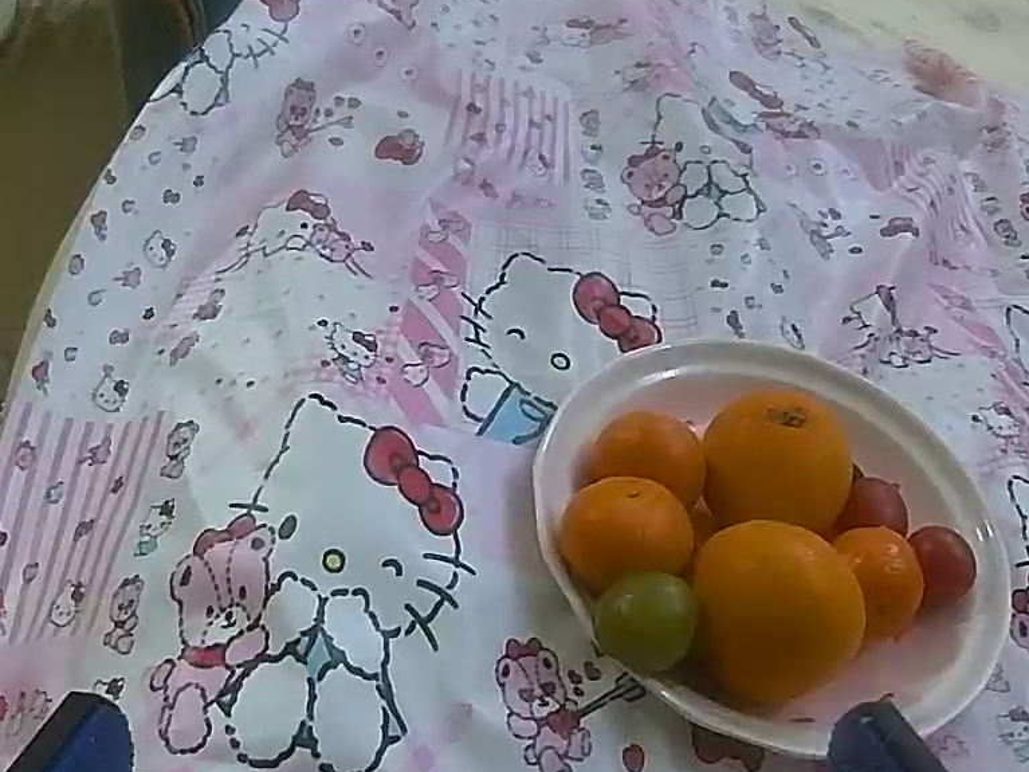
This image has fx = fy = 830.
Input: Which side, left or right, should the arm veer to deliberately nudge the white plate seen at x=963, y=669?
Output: Right.
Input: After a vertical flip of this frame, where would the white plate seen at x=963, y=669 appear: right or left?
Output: Right.
